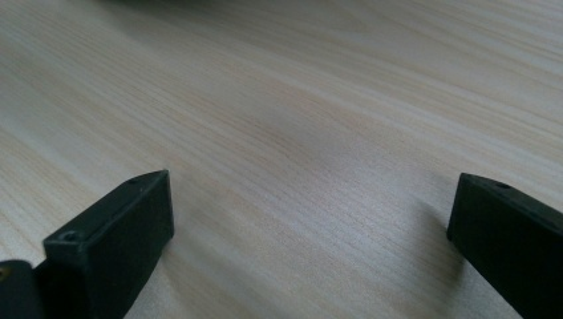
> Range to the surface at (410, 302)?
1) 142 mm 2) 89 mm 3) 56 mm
2
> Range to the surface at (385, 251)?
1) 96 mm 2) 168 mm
1
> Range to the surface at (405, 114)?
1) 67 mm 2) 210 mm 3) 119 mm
3
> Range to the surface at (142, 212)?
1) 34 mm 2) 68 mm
2
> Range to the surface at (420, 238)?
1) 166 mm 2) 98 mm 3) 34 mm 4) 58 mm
2
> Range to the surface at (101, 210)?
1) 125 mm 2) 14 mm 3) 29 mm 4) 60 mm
4
